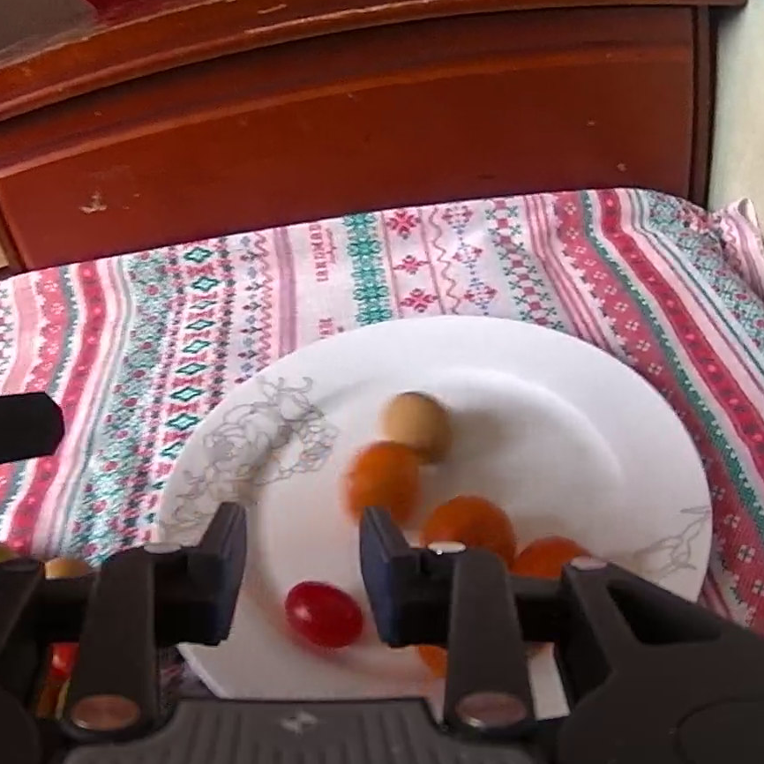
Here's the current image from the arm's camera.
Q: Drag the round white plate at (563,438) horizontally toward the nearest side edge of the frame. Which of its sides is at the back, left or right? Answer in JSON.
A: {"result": "left"}
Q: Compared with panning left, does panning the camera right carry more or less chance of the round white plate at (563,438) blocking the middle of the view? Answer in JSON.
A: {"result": "more"}
